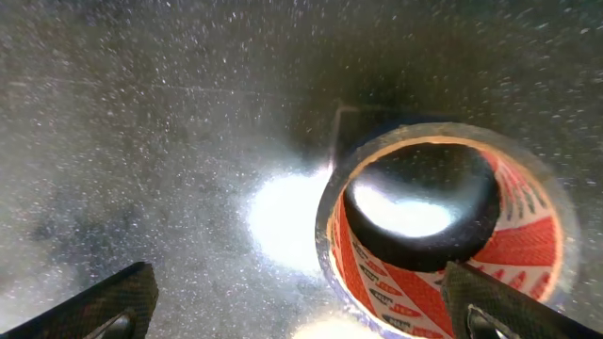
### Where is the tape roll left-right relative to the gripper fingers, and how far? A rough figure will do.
9 cm to the right.

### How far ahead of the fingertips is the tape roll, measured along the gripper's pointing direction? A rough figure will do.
2 cm.

